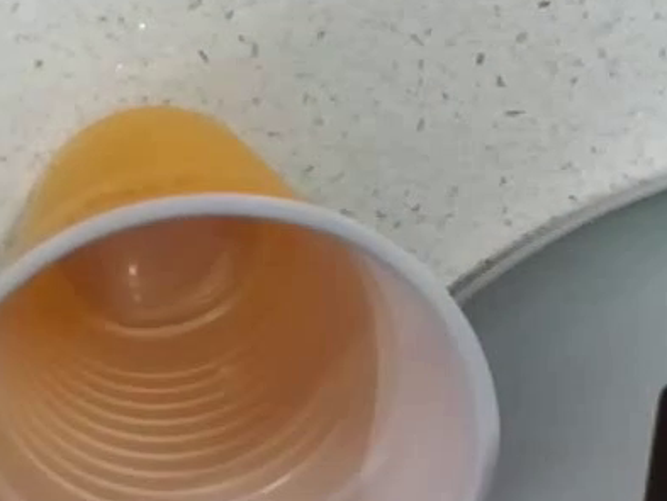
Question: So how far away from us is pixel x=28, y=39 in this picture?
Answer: About 11.0 in.

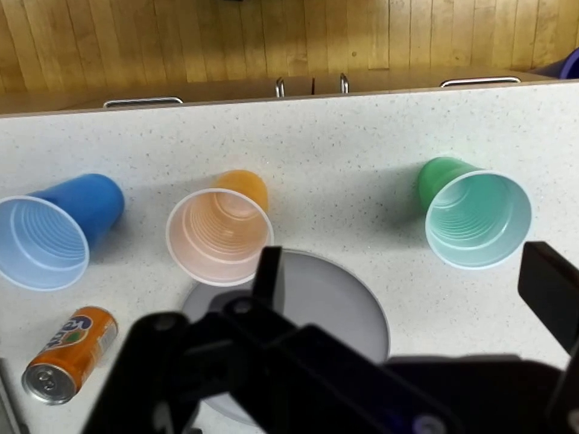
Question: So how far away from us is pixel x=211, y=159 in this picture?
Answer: About 18.9 in.

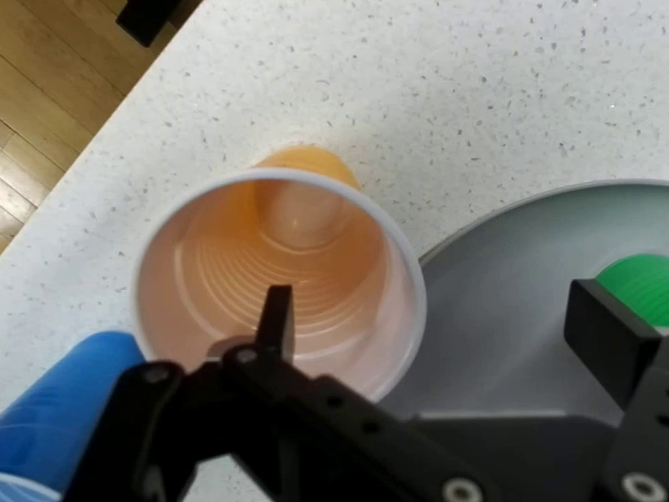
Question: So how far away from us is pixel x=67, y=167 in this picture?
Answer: About 45.7 in.

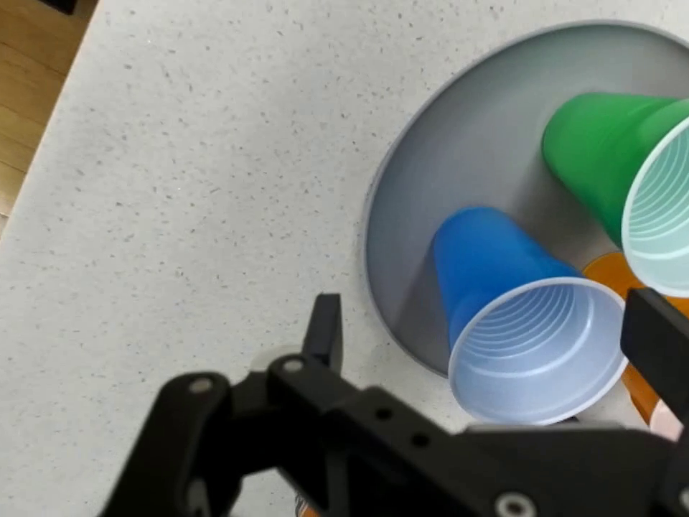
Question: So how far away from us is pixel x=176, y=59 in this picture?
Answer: About 11.1 in.

